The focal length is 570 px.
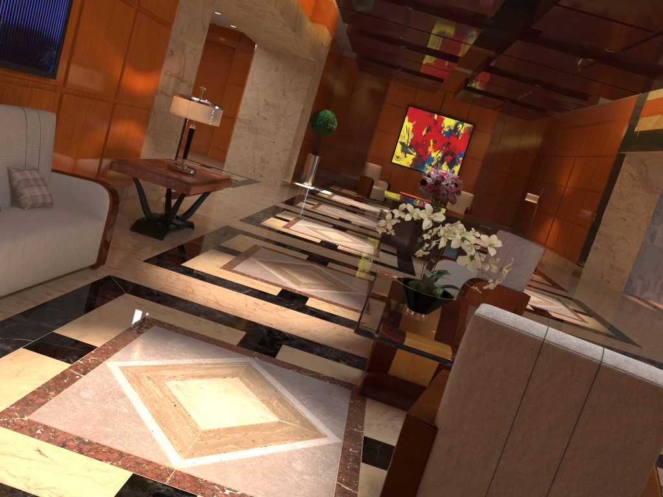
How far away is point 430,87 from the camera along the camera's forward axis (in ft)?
48.0

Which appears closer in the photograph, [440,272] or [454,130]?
[440,272]

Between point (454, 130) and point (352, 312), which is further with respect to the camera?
point (454, 130)

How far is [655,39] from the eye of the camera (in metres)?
6.10

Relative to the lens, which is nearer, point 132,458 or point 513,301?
point 132,458

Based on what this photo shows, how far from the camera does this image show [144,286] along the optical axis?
3816mm

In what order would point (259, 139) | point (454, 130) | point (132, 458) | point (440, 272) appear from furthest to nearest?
1. point (454, 130)
2. point (259, 139)
3. point (440, 272)
4. point (132, 458)

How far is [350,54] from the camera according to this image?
1871 cm

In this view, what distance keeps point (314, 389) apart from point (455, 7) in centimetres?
602

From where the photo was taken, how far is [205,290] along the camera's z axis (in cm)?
410

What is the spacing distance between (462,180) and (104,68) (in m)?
13.3

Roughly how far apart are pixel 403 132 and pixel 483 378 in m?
15.4

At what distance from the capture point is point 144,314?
11.0 feet

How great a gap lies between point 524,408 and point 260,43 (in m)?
11.3

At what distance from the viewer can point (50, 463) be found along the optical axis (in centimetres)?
190

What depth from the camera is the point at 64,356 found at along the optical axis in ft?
8.57

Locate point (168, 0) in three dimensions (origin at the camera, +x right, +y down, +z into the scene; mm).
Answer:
(-1504, -2073, 5278)

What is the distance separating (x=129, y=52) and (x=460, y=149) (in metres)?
12.8

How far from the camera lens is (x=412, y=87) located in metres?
16.5

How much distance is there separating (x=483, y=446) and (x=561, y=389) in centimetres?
29

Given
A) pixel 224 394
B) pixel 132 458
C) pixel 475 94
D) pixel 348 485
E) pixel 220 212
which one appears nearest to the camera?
pixel 132 458

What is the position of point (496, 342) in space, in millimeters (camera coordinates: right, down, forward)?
(455, 320, 1578)

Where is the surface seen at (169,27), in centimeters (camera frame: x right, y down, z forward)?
(-156, -191, 554)
